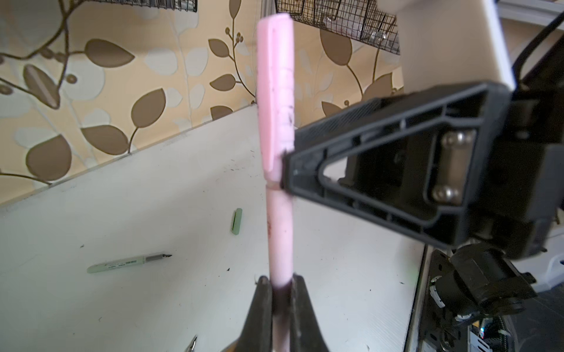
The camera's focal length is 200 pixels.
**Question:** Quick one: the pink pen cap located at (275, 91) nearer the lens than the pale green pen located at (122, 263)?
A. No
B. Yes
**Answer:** B.

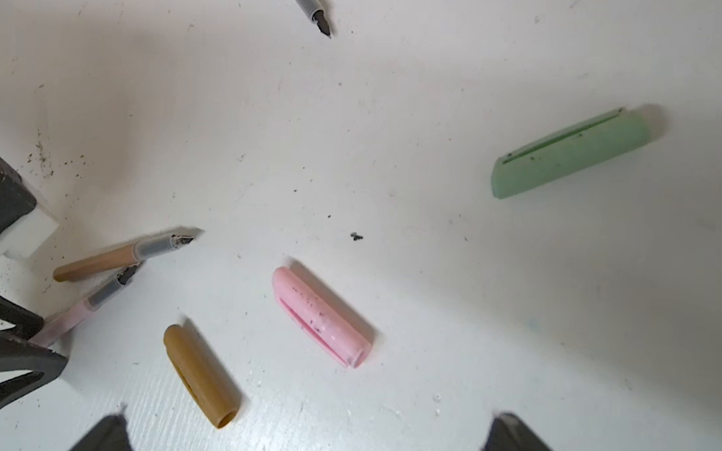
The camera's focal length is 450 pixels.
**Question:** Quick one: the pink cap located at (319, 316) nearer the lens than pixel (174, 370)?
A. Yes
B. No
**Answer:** A.

